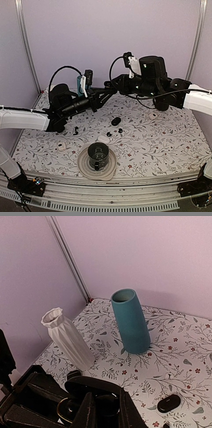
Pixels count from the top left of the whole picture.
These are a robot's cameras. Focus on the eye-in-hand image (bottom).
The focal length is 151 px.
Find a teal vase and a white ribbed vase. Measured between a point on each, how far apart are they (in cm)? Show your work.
Teal vase: at (130, 322), depth ≈ 41.4 cm
White ribbed vase: at (67, 339), depth ≈ 41.6 cm
Gap in the image plane ≈ 18.4 cm
Depth gap = 41.6 − 41.4 = 0.2 cm
Distance = √(gap in the image plane² + depth gap²) = √(18.4² + 0.2²) = 18.4 cm
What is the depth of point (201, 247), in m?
0.351
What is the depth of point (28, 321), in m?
0.640
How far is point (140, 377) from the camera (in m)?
0.437
